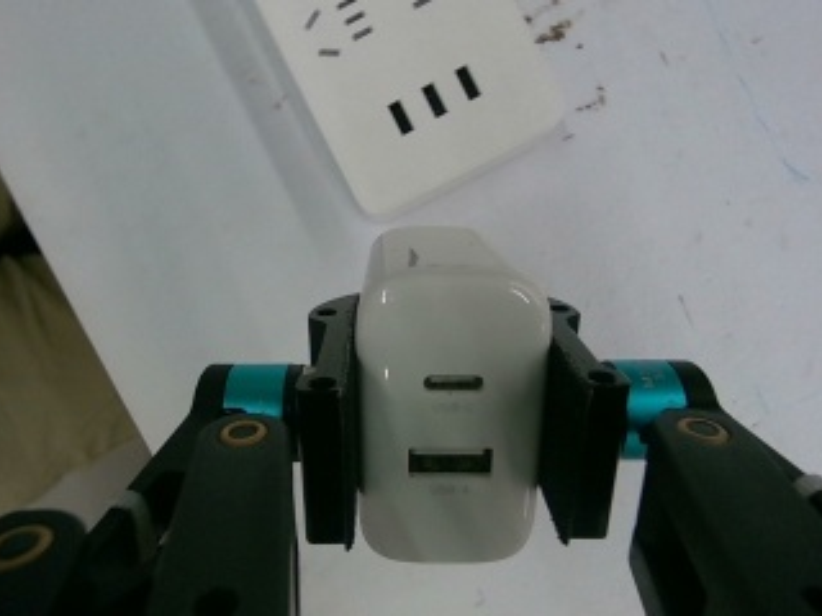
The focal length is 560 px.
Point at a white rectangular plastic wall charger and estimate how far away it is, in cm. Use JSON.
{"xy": [453, 314], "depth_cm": 8.8}
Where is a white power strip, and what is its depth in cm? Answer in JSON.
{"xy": [427, 85], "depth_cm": 20.5}
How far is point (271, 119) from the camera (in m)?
0.24
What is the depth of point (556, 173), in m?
0.24
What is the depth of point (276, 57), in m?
0.23
